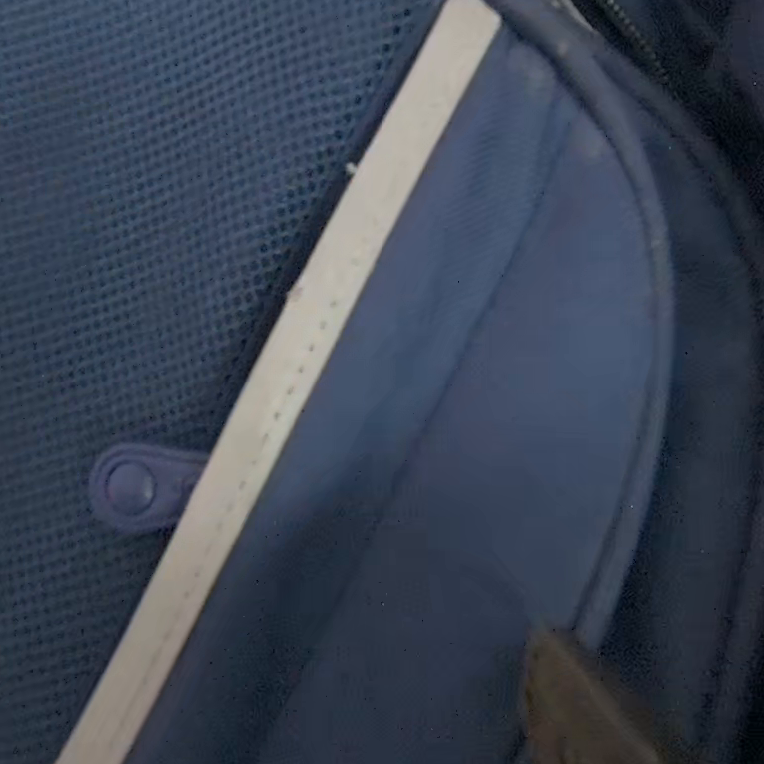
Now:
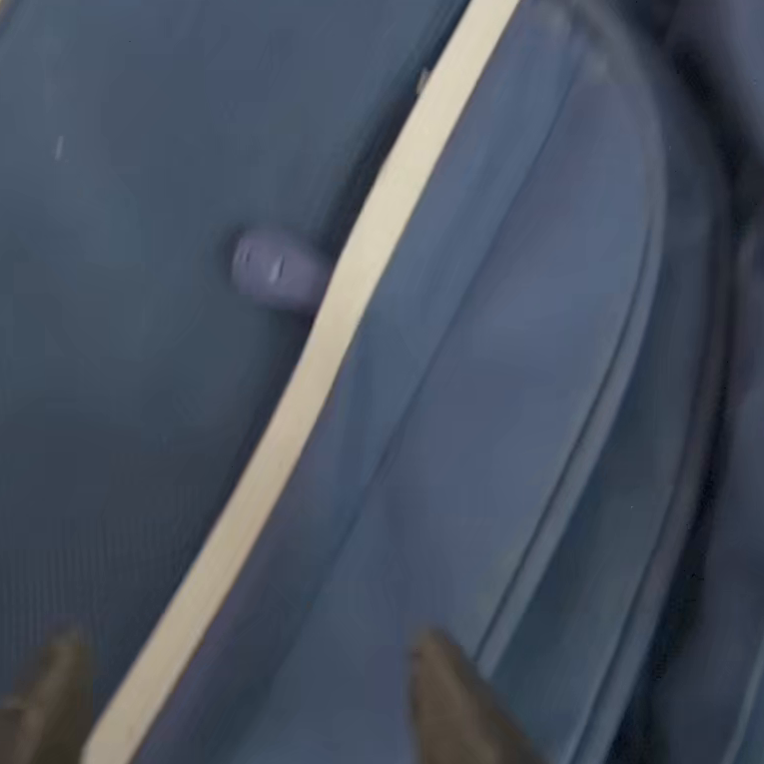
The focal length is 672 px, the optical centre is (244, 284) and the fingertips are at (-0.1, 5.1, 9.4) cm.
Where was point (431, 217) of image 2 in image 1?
[354, 364]
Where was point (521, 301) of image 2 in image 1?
[477, 490]
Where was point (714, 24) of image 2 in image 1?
out of view
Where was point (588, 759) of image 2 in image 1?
out of view
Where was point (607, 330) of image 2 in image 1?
[592, 521]
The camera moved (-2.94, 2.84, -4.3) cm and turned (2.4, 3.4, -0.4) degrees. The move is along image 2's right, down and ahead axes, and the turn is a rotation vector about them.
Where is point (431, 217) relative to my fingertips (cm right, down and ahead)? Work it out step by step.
In image 1: (354, 364)
Lens distortion: small
Without the rotation = (354, 364) rotated by (-2.4, -3.4, 0.4) degrees = (313, 393)
Shift in y = 393 - 217 = 176 px
Pixels from centre = 393 - 284 = 109 px
Depth = (focal length * move down - pixels from centre * move ahead) / shift = (672 * 2.84 - 109 * (-4.3)) / 176 = (1908.48 - (-468.7)) / 176 = 2377.18 / 176 = 13.5 cm
Right of the camera = (x - centre x) * depth / focal length = (431 - 244) * 13.5 / 672 = 3.8 cm
Down from the camera = (y - centre y) * depth / focal length = (217 - 284) * 13.5 / 672 = -1.3 cm
From the fingertips = (right, down, depth) - fingertips = (3.8, -1.3, 13.5) - (-0.1, 5.1, 9.4) = (3.9, -6.4, 4.1) cm
Between the fingers? no
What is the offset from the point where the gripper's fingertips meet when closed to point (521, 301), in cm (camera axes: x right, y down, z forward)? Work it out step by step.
In image 1: (477, 490)
Lens distortion: small
Without the rotation = (477, 490) rotated by (-2.4, -3.4, 0.4) degrees = (435, 519)
Shift in y = 519 - 301 = 218 px
Pixels from centre = 519 - 284 = 235 px
Depth = (focal length * move down - pixels from centre * move ahead) / shift = (672 * 2.84 - 235 * (-4.3)) / 218 = (1908.48 - (-1010.5)) / 218 = 2918.98 / 218 = 13.4 cm
Right of the camera = (x - centre x) * depth / focal length = (521 - 244) * 13.4 / 672 = 5.5 cm
Down from the camera = (y - centre y) * depth / focal length = (301 - 284) * 13.4 / 672 = 0.3 cm
From the fingertips = (right, down, depth) - fingertips = (5.5, 0.3, 13.4) - (-0.1, 5.1, 9.4) = (5.6, -4.8, 4.0) cm
Between the fingers? no
